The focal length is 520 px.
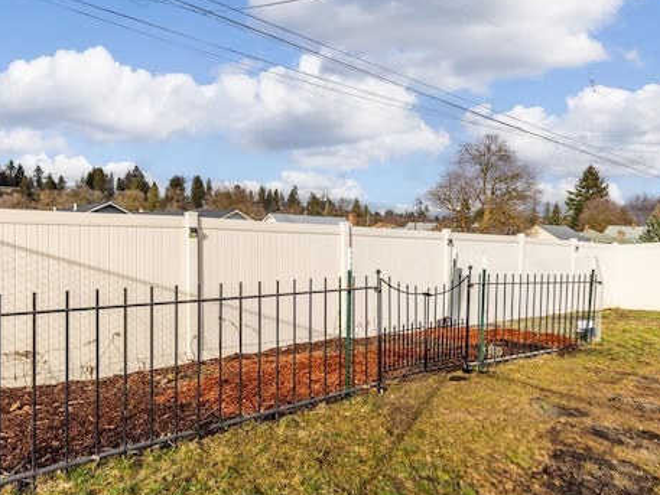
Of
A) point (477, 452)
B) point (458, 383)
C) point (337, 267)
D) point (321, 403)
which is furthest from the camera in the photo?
point (337, 267)

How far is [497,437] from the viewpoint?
4.04 m

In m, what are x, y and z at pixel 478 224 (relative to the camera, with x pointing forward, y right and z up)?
(32.40, 9.12, 1.44)

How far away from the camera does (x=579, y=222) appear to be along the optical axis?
58.2m

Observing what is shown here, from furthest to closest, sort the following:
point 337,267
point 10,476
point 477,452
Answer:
point 337,267 > point 477,452 > point 10,476

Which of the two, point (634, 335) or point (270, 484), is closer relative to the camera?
point (270, 484)

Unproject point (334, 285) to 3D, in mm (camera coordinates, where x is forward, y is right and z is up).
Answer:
(8210, 63, -586)

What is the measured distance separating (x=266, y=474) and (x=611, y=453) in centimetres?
249

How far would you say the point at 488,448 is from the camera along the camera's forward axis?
383 centimetres

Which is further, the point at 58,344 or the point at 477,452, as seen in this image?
the point at 58,344

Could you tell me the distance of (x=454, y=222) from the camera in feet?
115

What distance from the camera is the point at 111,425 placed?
4.06 m

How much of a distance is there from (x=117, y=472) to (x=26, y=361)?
2.55 m

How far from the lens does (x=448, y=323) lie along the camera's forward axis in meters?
10.0

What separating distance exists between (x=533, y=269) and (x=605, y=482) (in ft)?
29.6

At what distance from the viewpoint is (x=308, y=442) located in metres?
3.80

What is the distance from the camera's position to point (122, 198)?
44180 mm

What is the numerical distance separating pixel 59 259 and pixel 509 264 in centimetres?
897

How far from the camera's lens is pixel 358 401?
15.6 feet

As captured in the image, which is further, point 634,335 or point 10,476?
point 634,335

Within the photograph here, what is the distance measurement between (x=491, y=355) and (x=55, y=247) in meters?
5.32

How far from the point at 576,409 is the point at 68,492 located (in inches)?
164

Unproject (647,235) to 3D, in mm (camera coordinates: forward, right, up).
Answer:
(29668, 17621, 661)
